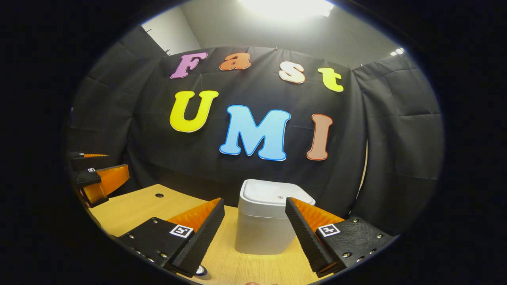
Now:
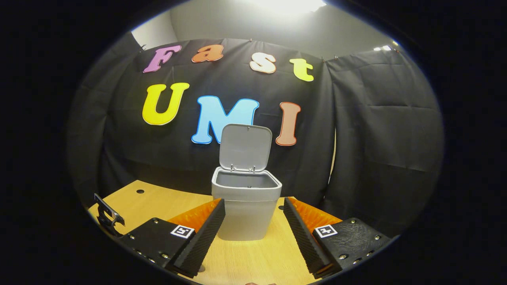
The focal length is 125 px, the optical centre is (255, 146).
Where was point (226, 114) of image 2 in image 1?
[257, 125]
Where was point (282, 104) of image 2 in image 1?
[314, 116]
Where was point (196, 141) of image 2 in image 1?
[224, 152]
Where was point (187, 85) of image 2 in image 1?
[216, 93]
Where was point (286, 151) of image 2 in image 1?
[317, 166]
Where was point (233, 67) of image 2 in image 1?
[262, 77]
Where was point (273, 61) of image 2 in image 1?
[301, 70]
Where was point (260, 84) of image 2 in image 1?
[291, 95]
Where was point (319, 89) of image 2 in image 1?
[349, 100]
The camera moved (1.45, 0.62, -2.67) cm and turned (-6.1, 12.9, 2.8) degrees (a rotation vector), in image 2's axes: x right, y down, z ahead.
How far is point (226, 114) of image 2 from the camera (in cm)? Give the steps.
Match in image 1: (257, 125)
Lens distortion: too large to triangulate
Depth ≈ 63.7 cm
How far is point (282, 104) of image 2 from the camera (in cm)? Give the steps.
Match in image 1: (314, 116)
Lens distortion: too large to triangulate
Depth ≈ 70.3 cm
